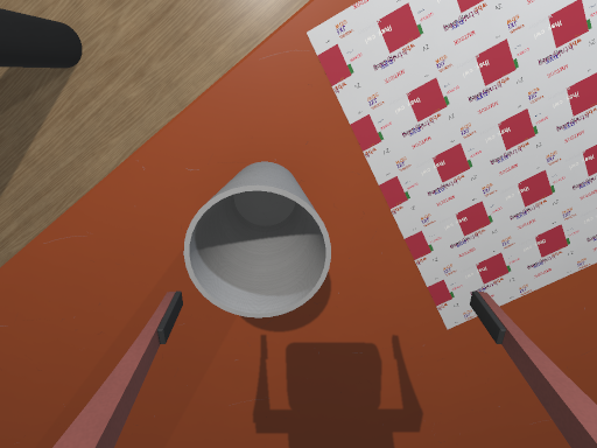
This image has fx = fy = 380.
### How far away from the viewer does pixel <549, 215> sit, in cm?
33.8 cm

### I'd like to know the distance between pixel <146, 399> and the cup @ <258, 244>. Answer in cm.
22.6 cm

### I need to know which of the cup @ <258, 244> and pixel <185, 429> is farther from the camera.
Pixel <185, 429>

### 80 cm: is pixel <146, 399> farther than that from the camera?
No

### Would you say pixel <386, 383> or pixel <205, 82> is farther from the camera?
Pixel <205, 82>

